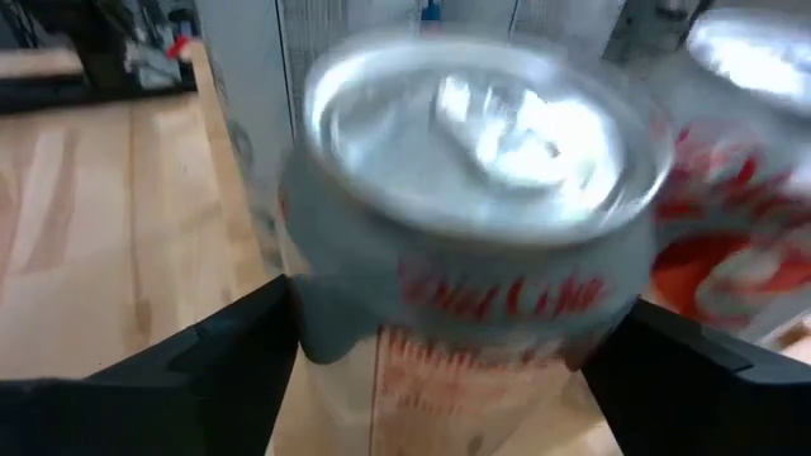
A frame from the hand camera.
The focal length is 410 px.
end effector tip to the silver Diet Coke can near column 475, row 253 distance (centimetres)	5
